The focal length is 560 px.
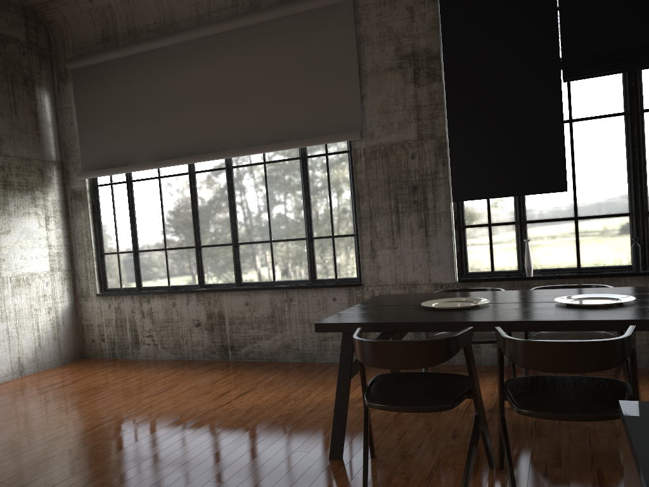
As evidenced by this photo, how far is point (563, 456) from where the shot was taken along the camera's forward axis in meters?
3.84

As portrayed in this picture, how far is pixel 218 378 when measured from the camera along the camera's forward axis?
22.2 feet

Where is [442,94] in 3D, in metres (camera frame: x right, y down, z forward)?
(1.33, -1.90, 6.37)

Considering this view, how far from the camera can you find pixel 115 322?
27.8 ft

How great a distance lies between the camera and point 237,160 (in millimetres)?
7569

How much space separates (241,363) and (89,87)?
4627 millimetres

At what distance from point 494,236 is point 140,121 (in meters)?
5.11

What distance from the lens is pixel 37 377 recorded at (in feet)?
25.0

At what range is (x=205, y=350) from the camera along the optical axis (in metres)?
7.88

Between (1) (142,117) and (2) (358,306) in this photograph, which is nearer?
(2) (358,306)

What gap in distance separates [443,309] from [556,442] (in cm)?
125

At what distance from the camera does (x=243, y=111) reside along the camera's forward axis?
288 inches

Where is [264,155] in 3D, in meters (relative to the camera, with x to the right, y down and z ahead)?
(-0.79, -1.39, 7.40)

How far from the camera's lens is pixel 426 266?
6588mm

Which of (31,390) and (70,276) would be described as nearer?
(31,390)

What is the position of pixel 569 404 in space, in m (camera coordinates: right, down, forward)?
(1.38, 0.80, 3.16)

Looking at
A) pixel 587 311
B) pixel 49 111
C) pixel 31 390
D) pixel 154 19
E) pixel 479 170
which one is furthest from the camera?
pixel 49 111

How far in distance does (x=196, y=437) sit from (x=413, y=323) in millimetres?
2231

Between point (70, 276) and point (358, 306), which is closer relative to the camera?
point (358, 306)

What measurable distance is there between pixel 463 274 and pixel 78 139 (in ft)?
19.8

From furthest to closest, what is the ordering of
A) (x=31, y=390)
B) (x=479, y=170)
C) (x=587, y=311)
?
(x=31, y=390) → (x=479, y=170) → (x=587, y=311)

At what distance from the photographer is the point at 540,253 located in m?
6.19

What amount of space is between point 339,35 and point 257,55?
1133mm
